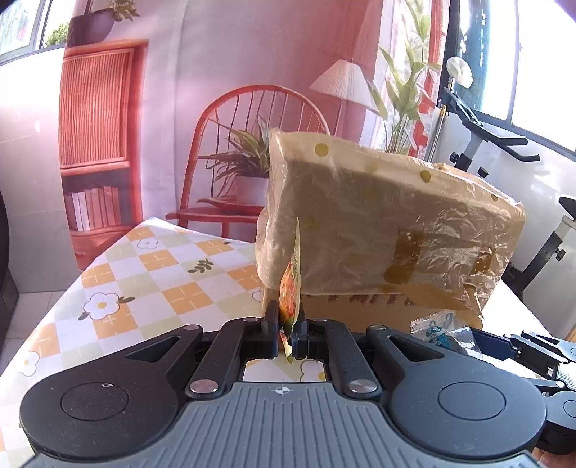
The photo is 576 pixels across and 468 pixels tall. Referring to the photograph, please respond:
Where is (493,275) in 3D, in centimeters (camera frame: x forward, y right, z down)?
(24.8, 25.1, 3.8)

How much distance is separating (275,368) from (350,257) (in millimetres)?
147

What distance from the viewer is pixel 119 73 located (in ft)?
1.337

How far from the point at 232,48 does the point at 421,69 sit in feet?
2.292

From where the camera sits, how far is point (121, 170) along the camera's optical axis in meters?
0.523

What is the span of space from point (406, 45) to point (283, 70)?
1.639 feet

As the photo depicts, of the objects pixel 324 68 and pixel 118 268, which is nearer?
pixel 118 268

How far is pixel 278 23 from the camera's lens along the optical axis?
50.2 cm

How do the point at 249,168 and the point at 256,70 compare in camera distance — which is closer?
the point at 256,70

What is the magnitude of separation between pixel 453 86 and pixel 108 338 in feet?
6.353

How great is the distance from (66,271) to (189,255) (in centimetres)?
86.5

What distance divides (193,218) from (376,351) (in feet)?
2.208

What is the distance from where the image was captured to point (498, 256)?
0.774 ft

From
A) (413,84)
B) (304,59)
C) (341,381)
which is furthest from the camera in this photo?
(413,84)

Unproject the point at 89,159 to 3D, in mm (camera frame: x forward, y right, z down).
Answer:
(469, -433, -189)

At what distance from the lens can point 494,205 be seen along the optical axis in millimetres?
202

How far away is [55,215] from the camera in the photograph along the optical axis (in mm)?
741

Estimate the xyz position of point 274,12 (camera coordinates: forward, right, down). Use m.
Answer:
(0.482, -0.020, -0.571)

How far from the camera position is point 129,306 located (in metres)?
0.308

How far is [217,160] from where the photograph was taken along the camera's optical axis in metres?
0.636

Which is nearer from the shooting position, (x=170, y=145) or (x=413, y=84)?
(x=170, y=145)

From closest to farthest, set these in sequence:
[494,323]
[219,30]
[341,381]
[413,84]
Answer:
[341,381], [494,323], [219,30], [413,84]

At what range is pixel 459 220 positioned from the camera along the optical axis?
21.0 cm
